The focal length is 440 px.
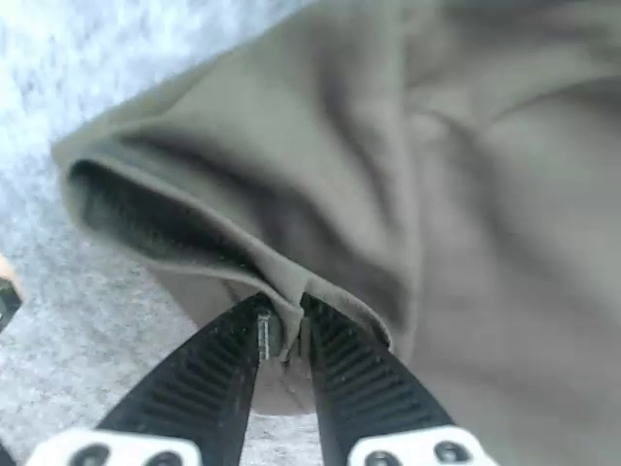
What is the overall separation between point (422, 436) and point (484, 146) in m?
0.071

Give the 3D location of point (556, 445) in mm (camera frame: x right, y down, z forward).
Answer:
(91, 81, 168)

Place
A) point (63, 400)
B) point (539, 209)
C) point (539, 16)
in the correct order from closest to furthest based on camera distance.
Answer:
point (539, 16)
point (539, 209)
point (63, 400)

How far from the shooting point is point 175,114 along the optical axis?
0.105 m

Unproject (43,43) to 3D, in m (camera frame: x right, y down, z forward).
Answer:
(-0.065, -0.045, 0.103)

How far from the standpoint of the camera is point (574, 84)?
10.3cm

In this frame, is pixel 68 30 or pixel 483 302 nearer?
pixel 68 30

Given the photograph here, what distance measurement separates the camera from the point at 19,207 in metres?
0.128

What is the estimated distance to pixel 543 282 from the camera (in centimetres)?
13.1

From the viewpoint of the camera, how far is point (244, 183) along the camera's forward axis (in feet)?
0.383

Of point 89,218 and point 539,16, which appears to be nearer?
point 539,16

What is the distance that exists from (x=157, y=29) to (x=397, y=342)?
113mm

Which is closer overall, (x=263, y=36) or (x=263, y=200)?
(x=263, y=36)

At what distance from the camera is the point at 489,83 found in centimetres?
10.2

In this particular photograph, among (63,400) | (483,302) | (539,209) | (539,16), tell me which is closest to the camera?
(539,16)

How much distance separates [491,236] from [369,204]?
37 mm

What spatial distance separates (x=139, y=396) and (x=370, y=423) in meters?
0.045

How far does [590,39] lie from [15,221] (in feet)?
0.524

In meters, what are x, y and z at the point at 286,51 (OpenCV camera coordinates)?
(-0.008, -0.041, 0.099)

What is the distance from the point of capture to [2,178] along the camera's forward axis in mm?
123

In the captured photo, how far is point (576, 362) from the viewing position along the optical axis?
5.75 inches

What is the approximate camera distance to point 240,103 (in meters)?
0.104

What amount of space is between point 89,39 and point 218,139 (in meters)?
0.036
